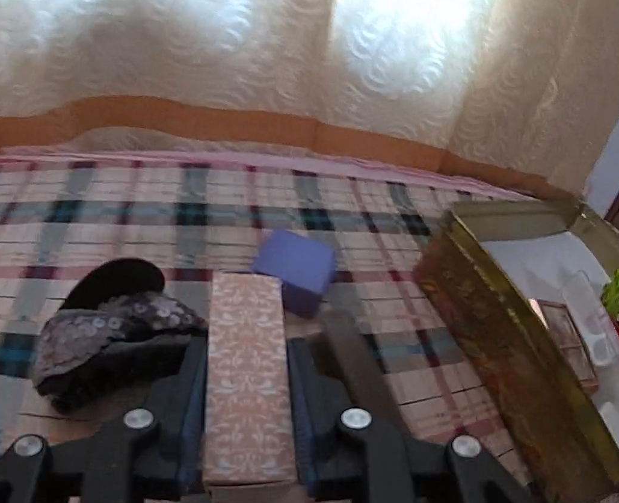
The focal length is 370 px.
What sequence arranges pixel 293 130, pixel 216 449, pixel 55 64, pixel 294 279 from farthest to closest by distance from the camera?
pixel 293 130 > pixel 55 64 > pixel 294 279 > pixel 216 449

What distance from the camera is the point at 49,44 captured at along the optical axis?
0.617ft

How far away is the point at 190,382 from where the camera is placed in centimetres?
9.0

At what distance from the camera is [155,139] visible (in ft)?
0.929

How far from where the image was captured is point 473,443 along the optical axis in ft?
0.229

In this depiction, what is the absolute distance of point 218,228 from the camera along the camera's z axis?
221 mm

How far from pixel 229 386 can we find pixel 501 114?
37.7cm

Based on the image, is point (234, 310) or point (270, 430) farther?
point (234, 310)

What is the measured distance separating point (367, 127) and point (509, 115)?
17.1 cm

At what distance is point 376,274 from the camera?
22.9 centimetres

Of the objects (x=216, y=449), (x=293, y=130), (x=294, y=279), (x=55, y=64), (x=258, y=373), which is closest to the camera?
(x=216, y=449)

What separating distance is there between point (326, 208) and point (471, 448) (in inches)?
8.44

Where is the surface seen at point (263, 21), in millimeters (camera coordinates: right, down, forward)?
(-26, -163, 223)

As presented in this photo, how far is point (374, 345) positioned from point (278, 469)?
0.361 ft

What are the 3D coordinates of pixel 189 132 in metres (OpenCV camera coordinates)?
(-0.097, -0.100, 0.283)

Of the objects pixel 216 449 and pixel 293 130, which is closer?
pixel 216 449

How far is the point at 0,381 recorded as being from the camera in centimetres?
10.8

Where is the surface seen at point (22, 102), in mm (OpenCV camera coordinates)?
(-213, -118, 200)

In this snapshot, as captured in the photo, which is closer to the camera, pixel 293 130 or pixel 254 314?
pixel 254 314

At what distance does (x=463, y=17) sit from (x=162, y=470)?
1.120 feet

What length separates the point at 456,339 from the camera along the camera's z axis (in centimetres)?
20.4

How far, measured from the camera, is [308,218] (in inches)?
9.94

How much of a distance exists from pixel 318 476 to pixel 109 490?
4.2cm
